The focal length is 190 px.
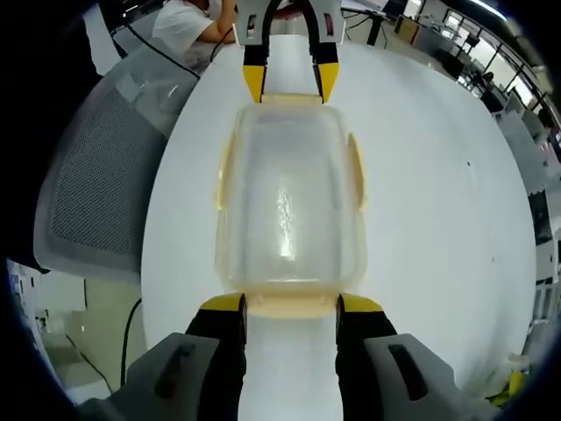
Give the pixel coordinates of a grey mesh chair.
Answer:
[105,158]

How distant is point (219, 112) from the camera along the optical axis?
0.869 ft

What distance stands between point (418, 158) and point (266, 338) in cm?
33.5

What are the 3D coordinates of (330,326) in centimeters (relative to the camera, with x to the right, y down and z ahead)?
(4.7, 12.4, 17.3)

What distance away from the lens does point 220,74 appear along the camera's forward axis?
31.0 centimetres

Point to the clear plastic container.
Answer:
[289, 202]

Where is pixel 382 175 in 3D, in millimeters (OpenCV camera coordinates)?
(131, -51, 227)

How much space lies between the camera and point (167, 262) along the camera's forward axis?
0.19 metres

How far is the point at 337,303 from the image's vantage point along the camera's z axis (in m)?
0.10

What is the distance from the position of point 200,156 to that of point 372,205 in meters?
0.24

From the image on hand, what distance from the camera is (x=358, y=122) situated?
0.26 meters

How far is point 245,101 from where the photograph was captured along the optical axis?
0.27 meters

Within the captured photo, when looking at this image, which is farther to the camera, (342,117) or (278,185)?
(342,117)

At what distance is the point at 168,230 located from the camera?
20.7 centimetres

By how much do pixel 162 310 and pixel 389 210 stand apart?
320mm

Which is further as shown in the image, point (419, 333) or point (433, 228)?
point (433, 228)

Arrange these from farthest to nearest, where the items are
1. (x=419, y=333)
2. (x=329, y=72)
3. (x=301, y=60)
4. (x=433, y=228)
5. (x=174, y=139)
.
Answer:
1. (x=301, y=60)
2. (x=174, y=139)
3. (x=433, y=228)
4. (x=419, y=333)
5. (x=329, y=72)

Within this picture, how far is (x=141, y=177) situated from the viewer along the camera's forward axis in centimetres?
23.9

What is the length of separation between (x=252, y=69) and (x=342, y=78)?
262 mm

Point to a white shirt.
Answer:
[188,22]
